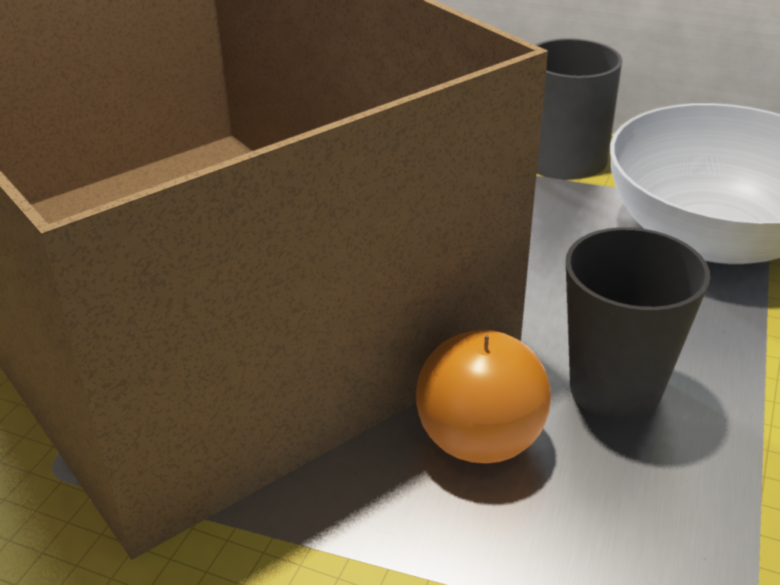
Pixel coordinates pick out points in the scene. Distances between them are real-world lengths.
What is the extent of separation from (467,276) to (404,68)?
0.159 metres

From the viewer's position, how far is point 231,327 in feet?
1.654

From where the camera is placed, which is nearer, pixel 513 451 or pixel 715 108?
pixel 513 451

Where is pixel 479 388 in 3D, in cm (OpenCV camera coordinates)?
(5.1, 5.4, 55.2)

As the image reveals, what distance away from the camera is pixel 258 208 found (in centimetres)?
47.7

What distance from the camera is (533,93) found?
1.849 ft

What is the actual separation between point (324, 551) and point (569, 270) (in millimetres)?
220

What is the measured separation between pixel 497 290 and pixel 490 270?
2.0 cm

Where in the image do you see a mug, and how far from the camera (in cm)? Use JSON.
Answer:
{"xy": [577, 107], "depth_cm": 82.4}

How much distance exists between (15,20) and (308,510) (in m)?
0.457

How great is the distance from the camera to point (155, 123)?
87.5 centimetres

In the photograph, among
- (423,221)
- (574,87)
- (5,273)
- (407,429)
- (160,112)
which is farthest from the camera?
(160,112)

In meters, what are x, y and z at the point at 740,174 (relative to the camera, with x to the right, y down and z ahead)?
(0.300, -0.101, 0.831)

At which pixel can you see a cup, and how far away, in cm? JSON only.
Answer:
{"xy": [624, 337], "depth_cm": 57.2}

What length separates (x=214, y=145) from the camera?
91.9 cm

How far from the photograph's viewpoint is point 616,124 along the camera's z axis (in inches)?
48.03

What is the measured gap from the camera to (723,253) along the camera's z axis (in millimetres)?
713

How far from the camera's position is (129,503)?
0.520 meters

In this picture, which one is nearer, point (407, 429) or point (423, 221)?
point (423, 221)
